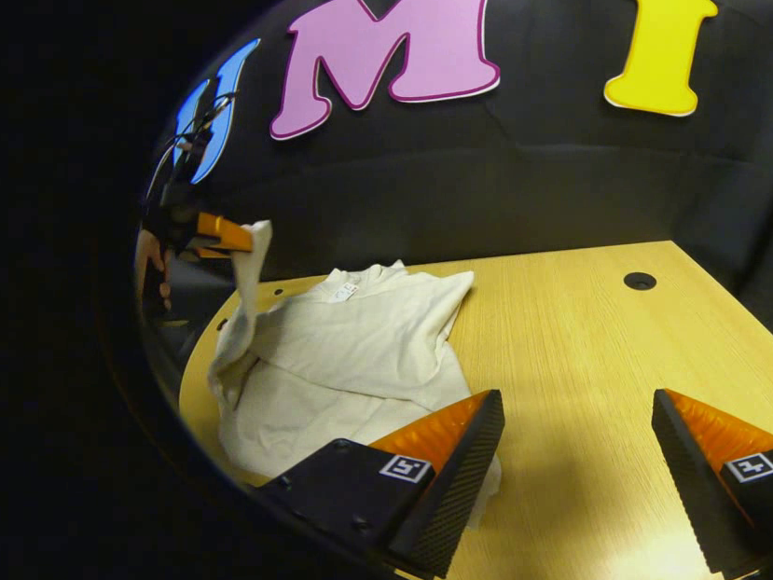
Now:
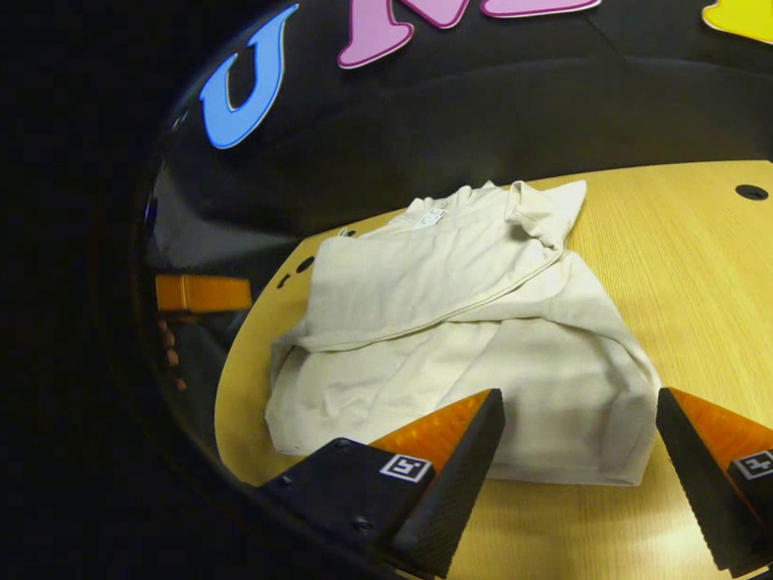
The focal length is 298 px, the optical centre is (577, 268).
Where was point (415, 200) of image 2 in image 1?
[334, 271]
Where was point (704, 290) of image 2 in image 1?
[554, 385]
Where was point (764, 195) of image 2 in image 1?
[651, 283]
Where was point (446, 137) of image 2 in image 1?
[360, 216]
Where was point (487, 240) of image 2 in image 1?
[382, 321]
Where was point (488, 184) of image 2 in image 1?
[397, 263]
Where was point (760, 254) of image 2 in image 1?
[623, 347]
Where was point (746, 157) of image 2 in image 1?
[646, 238]
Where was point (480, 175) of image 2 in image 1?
[390, 252]
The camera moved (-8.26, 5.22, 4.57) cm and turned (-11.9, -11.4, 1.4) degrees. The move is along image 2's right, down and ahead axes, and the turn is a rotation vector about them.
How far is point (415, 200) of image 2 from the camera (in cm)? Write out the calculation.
In image 1: (334, 271)
Lens distortion: too large to triangulate
Estimated depth: about 48.5 cm
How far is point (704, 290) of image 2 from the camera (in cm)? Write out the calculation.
In image 1: (554, 385)
Lens distortion: too large to triangulate
Estimated depth: about 26.9 cm
